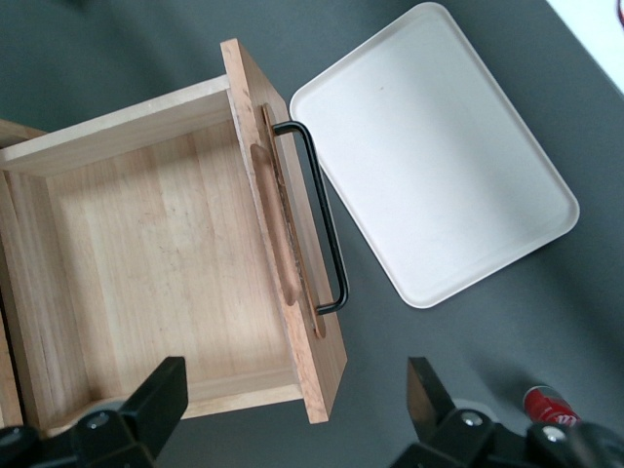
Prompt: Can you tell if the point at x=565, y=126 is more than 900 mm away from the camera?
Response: no

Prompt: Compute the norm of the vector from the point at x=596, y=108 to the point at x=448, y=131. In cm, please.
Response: It's about 19.5 cm.

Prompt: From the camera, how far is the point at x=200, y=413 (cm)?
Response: About 33.9 cm.

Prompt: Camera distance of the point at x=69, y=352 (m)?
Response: 0.411 m from the camera.

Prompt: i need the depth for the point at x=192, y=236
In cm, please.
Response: Close to 40.3 cm.

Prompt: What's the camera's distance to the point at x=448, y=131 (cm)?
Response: It's 54.5 cm away.

